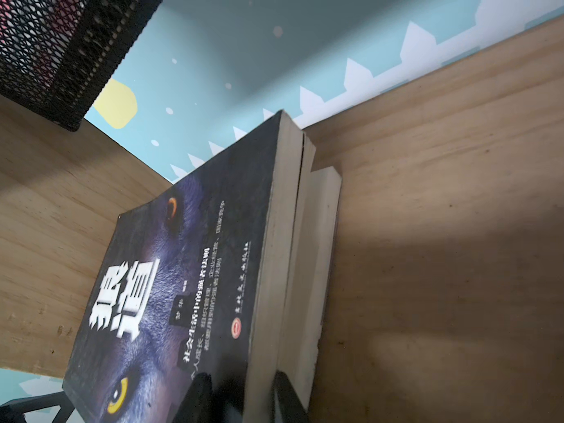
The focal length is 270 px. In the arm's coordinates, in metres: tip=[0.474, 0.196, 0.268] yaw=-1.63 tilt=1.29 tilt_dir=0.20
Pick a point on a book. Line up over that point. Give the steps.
Book: pixel (189, 309)
Where the gripper would land: (238, 391)
Offset right in the image ≈ -0.019 m
Offset up in the image ≈ 0.032 m
Image right, in the arm's axes = (cos(yaw), sin(yaw)) = (cos(-1.63), sin(-1.63)) = (-0.059, -0.998)
Image up, in the arm's axes = (-sin(yaw), cos(yaw)) = (0.998, -0.059)
Move = offset right × image right + offset up × image up = -0.019 × (-0.059, -0.998) + 0.032 × (0.998, -0.059) = (0.033, 0.017) m
Target = tip + move = (0.474, 0.196) + (0.033, 0.017) = (0.507, 0.213) m
Length of the move = √(0.033² + 0.017²) = 0.037 m
Lined up already (within 0.02 m)? 0.037 ≥ 0.02, so no
